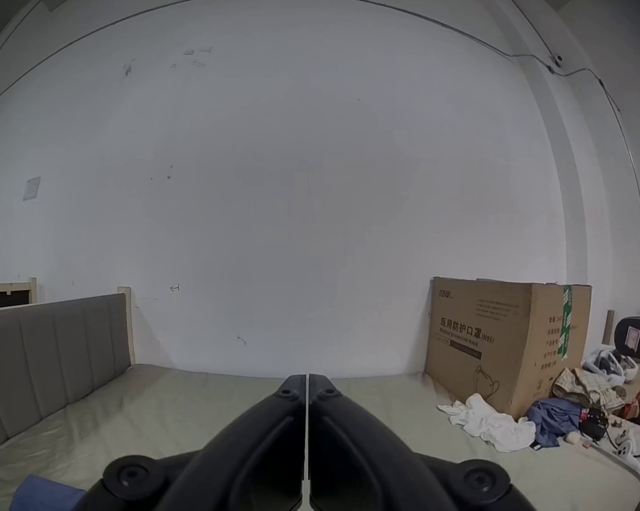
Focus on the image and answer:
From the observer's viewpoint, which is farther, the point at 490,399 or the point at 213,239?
the point at 213,239

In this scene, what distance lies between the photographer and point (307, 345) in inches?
42.84

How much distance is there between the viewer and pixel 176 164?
1064mm

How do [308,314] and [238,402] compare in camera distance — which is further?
[308,314]

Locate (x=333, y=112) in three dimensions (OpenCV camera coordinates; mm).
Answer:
(78, -757, 1178)

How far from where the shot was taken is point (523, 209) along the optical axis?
1.296m

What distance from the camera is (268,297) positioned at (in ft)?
3.557

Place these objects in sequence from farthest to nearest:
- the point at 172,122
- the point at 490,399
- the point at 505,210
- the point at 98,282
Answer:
1. the point at 505,210
2. the point at 172,122
3. the point at 98,282
4. the point at 490,399

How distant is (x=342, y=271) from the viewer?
1.131 m

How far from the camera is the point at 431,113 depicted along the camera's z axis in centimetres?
124.6

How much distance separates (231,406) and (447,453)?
0.719 meters

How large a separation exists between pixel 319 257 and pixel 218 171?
2.092 ft

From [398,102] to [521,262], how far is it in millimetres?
1248

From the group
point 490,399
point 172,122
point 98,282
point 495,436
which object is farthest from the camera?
point 172,122

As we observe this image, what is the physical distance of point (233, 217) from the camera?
3.567 feet

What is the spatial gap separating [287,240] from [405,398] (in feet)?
2.772

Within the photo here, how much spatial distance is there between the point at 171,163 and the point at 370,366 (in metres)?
1.421

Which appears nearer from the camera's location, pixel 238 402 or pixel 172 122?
pixel 238 402

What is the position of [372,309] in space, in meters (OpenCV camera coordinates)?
(0.248, 0.252, 1.138)

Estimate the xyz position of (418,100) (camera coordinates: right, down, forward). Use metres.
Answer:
(0.593, -0.938, 1.244)

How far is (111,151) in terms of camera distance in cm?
100.5

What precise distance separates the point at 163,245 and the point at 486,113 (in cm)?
213.8

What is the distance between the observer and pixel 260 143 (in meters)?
1.123
